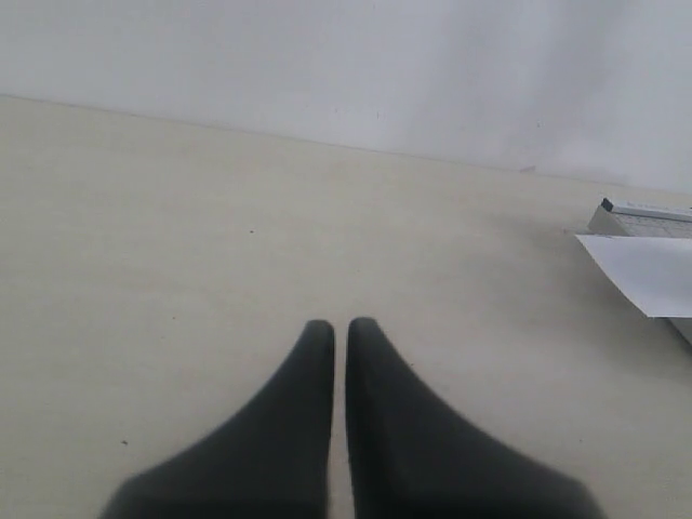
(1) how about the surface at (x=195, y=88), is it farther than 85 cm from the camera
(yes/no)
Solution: no
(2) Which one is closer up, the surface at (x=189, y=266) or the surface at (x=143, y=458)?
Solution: the surface at (x=143, y=458)
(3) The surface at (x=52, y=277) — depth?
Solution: ~36.7 cm
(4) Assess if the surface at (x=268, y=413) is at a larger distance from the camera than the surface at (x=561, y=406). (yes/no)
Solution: no
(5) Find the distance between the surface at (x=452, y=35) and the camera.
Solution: ~60.2 cm
